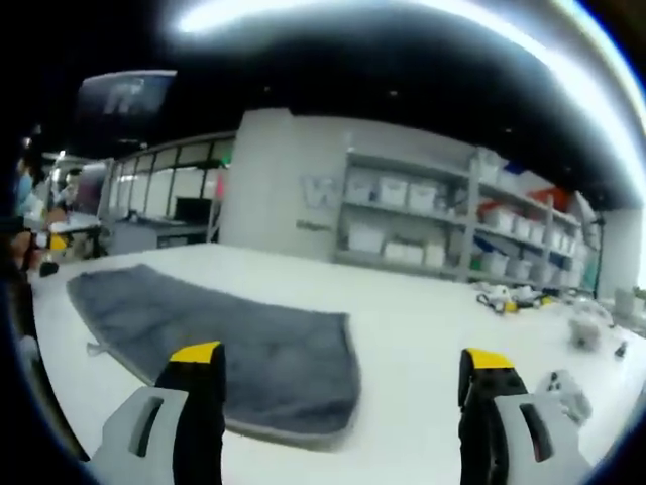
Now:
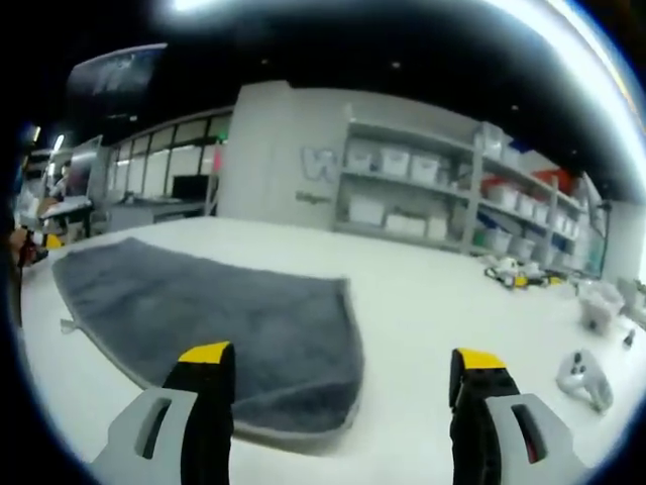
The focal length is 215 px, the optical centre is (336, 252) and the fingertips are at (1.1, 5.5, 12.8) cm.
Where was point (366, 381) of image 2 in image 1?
[365, 395]
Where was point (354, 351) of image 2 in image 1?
[354, 373]
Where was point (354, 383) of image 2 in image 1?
[355, 398]
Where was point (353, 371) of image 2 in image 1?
[353, 389]
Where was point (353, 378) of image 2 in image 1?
[354, 395]
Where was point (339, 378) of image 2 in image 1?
[342, 395]
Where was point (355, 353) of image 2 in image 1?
[355, 375]
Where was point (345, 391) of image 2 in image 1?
[347, 405]
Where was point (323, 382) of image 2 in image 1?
[329, 398]
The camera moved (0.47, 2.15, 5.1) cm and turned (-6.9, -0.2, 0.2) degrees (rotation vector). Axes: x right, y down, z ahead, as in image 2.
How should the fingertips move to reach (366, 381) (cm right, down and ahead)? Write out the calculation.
Same point in image 1: (365, 395)
Lens distortion: too large to triangulate
Depth ~ 18.0 cm
Right of the camera ~ 2.9 cm
Down from the camera ~ 12.4 cm
Offset = (right, down, depth) - fingertips = (2.9, 12.4, 18.0) - (1.1, 5.5, 12.8) = (1.8, 6.9, 5.2) cm
Between the fingers? no
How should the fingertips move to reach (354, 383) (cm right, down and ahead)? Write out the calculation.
Same point in image 1: (355, 398)
Lens distortion: too large to triangulate
Depth ~ 15.9 cm
Right of the camera ~ 1.6 cm
Down from the camera ~ 11.2 cm
Offset = (right, down, depth) - fingertips = (1.6, 11.2, 15.9) - (1.1, 5.5, 12.8) = (0.5, 5.7, 3.1) cm
Between the fingers? no
